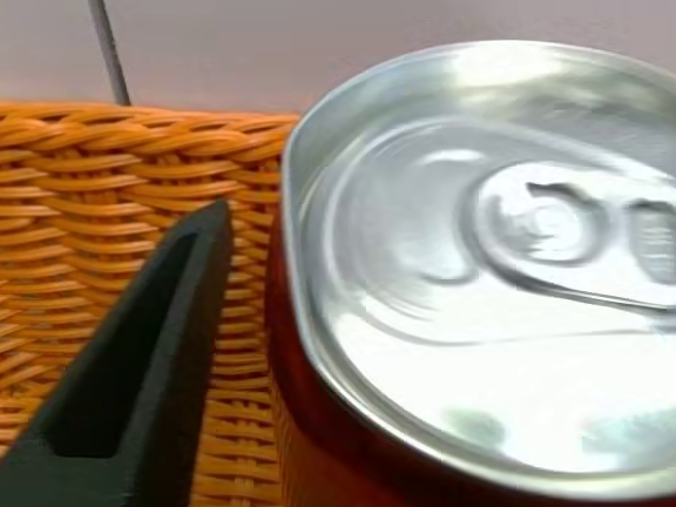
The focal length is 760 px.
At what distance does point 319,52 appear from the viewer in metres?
0.18

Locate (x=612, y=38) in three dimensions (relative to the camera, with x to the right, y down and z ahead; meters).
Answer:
(0.065, -0.051, 0.177)

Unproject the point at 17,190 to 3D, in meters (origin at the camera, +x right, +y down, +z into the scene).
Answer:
(-0.083, -0.016, 0.200)

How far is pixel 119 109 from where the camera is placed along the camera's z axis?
0.19 metres

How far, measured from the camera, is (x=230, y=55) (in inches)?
7.34

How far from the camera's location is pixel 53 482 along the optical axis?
0.07 meters

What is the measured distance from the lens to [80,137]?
0.19 metres

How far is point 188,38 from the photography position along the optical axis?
18.3 centimetres

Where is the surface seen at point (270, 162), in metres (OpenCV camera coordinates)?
(-0.016, -0.023, 0.191)

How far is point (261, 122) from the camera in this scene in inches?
7.58

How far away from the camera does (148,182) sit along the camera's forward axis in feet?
0.65

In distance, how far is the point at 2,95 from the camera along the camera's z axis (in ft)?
0.65
